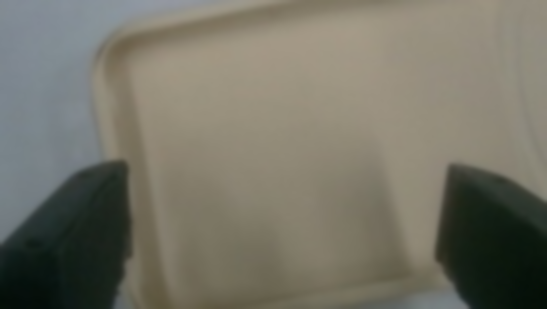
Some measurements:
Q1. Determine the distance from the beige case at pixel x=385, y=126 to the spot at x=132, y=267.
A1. Approx. 3.1 inches

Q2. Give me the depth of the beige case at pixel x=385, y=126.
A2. Approx. 5.1 inches

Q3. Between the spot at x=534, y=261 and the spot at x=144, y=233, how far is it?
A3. Approx. 3.6 inches

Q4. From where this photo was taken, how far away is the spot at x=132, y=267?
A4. Approx. 4.8 inches

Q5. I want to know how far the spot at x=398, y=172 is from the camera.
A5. Approx. 5.1 inches

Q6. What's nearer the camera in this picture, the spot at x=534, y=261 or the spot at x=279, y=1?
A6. The spot at x=534, y=261

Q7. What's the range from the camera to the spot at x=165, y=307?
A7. Approx. 4.8 inches

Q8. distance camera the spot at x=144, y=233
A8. Approx. 4.8 inches

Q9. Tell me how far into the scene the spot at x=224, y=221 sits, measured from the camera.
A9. Approx. 4.9 inches

